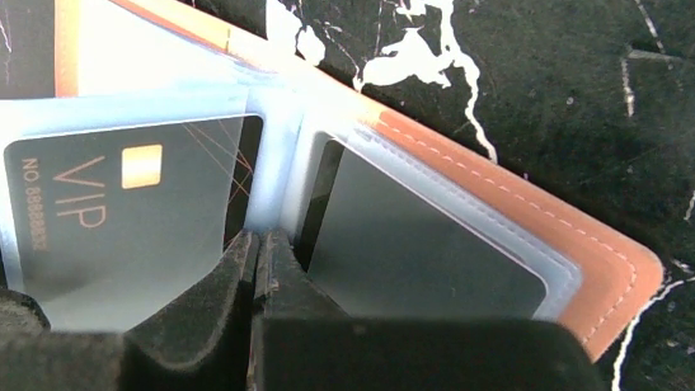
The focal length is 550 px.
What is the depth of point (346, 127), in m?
0.116
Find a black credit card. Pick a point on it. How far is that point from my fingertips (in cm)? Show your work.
Where the fingertips would meet: at (258, 241), depth ≈ 14.9 cm
Black credit card: at (127, 194), depth ≈ 11.7 cm
Forward = object depth - fingertip depth = 11.7 - 14.9 = -3.2 cm
Right of the fingertips ≈ -2.6 cm
Down from the fingertips ≈ -1.4 cm
Distance = sqrt(forward^2 + right^2 + down^2) = sqrt((-3.2)^2 + (-2.6)^2 + (-1.4)^2) = 4.4 cm
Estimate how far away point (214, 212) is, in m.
0.134
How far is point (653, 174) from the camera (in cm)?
9.1
